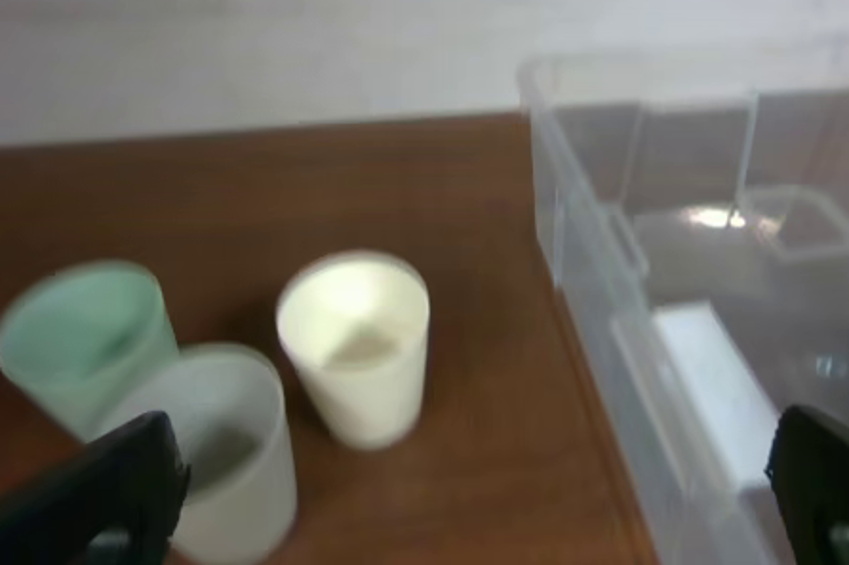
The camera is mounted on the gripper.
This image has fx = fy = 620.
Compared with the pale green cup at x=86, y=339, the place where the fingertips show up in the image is lower.
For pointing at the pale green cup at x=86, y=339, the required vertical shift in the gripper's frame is down.
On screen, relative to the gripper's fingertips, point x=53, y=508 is lower.
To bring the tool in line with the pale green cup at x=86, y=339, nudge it left.
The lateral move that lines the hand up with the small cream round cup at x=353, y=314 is 0.076 metres left.
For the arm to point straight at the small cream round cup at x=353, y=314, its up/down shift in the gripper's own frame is 0.132 metres down.
